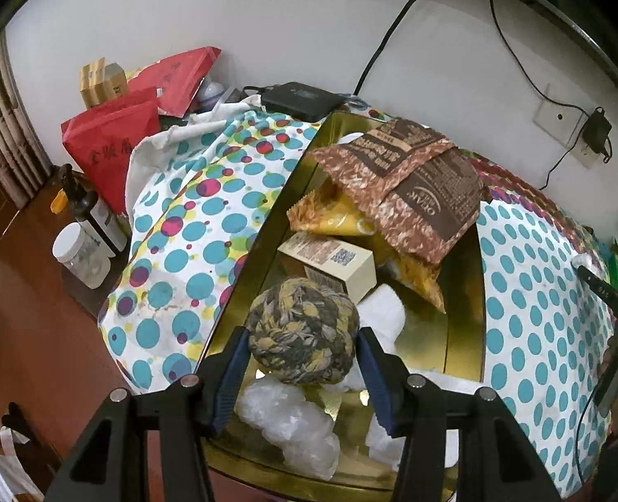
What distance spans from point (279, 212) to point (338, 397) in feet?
0.437

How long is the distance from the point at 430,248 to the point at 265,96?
0.355 metres

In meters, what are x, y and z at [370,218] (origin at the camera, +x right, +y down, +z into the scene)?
(0.037, -0.020, 0.147)

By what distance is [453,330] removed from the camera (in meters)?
0.169

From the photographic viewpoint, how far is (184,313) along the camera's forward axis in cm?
17.6

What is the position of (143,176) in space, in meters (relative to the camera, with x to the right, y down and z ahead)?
(-0.225, -0.105, 0.284)

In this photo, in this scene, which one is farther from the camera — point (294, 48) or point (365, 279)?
point (294, 48)

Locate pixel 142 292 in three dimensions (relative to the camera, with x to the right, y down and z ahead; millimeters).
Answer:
(-144, 35, 182)

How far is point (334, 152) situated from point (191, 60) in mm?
411

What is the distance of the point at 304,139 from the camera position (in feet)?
1.025

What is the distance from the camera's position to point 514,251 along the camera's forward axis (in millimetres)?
235

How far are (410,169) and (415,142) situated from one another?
0.027 metres

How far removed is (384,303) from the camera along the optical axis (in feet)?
0.522

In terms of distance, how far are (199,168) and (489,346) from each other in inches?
14.44

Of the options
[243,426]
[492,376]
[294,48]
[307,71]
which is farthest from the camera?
[307,71]

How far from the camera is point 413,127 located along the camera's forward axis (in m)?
0.164

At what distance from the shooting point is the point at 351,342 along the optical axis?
10.5 centimetres

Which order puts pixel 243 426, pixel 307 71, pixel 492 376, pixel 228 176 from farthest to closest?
pixel 307 71, pixel 228 176, pixel 492 376, pixel 243 426

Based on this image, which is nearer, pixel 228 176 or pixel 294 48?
pixel 228 176

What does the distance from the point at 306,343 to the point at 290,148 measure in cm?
26.6

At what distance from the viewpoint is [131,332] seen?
0.162 metres

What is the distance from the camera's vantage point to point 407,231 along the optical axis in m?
0.140

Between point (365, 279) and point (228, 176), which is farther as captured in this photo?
point (228, 176)
